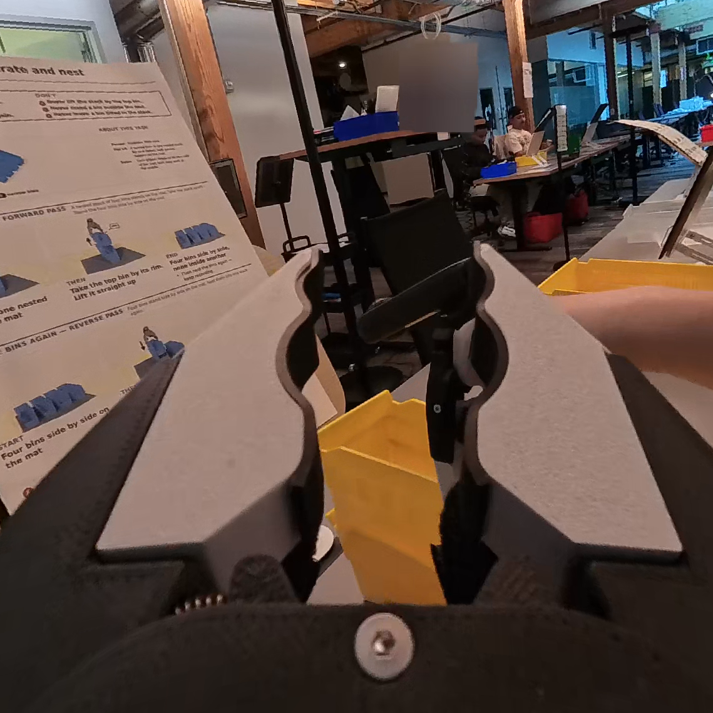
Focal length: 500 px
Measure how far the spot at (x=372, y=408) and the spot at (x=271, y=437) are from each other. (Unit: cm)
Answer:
42.6
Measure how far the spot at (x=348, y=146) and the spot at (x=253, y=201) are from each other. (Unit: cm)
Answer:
94.7
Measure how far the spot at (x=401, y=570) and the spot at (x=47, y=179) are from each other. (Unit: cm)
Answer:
44.5
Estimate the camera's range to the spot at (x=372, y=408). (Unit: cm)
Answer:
50.5
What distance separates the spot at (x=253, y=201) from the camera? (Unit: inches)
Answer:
125.2
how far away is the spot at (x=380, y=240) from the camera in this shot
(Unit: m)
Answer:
1.152
